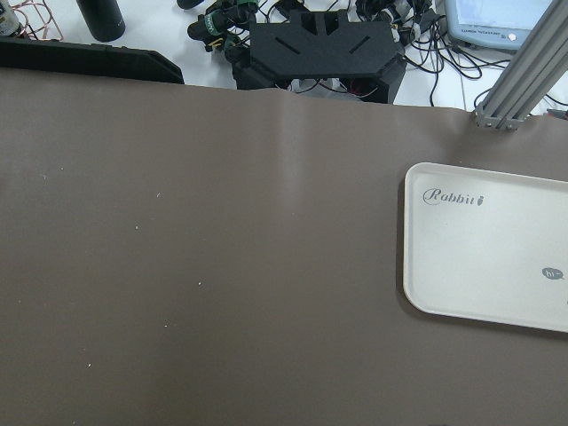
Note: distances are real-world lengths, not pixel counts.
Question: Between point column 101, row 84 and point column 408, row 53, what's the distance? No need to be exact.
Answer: The distance is about 600 mm.

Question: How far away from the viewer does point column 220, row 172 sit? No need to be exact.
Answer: Roughly 597 mm from the viewpoint.

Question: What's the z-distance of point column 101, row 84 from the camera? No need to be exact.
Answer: 657 mm or so.

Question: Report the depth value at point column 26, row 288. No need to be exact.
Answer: 514 mm.

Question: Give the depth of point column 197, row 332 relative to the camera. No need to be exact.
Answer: 500 mm from the camera.

